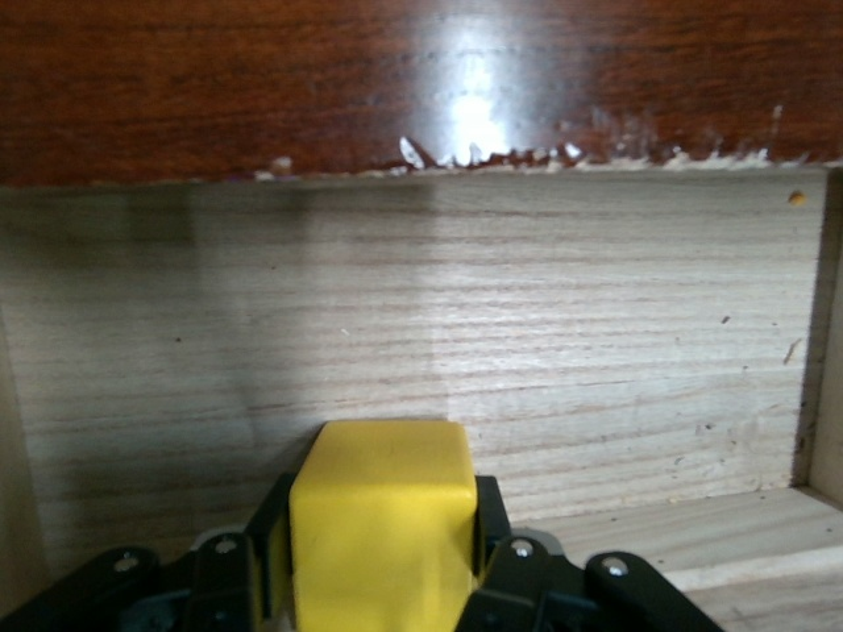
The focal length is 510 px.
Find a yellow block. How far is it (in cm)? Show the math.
Pixel: (385, 490)
Endpoints: (291, 526), (472, 526)
Size in pixels = 472 − 291 = 181 px
True size ≈ 4.6 cm
Depth = focal length × true size ÷ size in pixels = 510 × 4.6 ÷ 181 = 13.0 cm
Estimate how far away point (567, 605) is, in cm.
10.3
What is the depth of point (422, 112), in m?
0.084
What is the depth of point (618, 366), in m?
0.200
